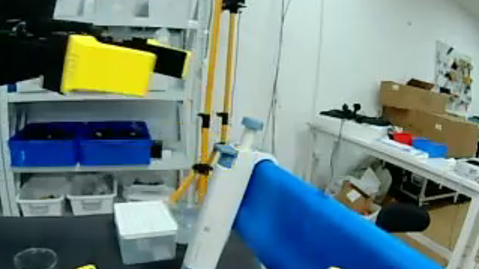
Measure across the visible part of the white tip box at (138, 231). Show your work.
Physical span: about 10.6 cm
Edge pixels: (117, 234), (177, 228)
Span in pixels = sqrt((177 - 117)^2 + (234 - 228)^2) = 60 px
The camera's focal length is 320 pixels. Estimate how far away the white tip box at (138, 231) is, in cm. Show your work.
Depth = focal length * physical span / span in pixels = 320 * 10.6 / 60 = 56.5 cm
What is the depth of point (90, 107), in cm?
216.4
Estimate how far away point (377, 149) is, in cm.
178.0
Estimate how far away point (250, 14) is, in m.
2.33
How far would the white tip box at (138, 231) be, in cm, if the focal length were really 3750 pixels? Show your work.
Depth = focal length * physical span / span in pixels = 3750 * 10.6 / 60 = 662.5 cm
